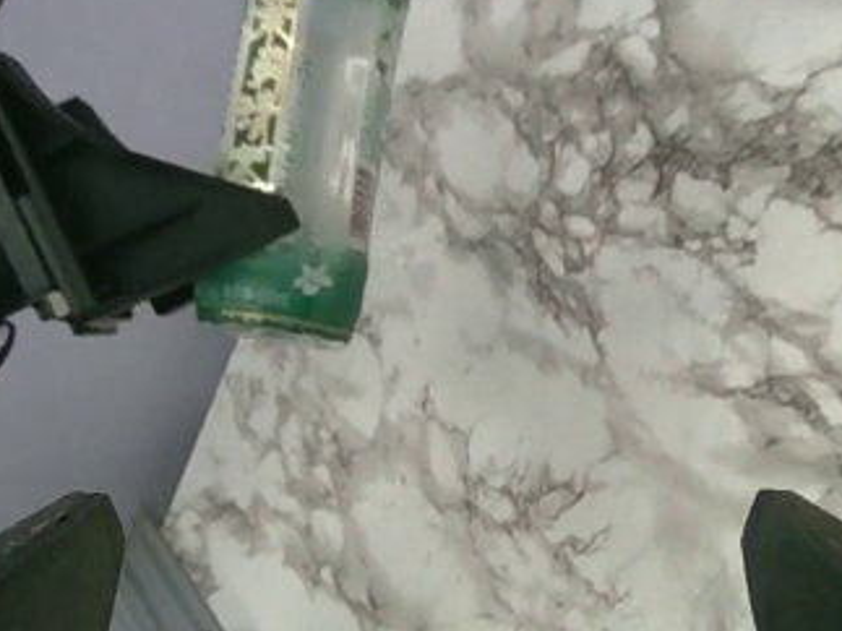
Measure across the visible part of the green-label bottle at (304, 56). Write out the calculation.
True span ~ 5.8 cm
Endpoints: (239, 47), (391, 70)
Apparent span = sqrt((391 - 239)**2 + (70 - 47)**2) = 154 px
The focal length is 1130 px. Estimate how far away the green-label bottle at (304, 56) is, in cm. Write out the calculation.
Distance = focal length * true span / apparent span = 1130 * 5.8 / 154 = 42.6 cm
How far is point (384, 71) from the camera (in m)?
0.434
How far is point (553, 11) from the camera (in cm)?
63.5
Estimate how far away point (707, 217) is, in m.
0.505
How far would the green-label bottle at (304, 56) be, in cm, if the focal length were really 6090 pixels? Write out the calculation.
Distance = focal length * true span / apparent span = 6090 * 5.8 / 154 = 229.4 cm
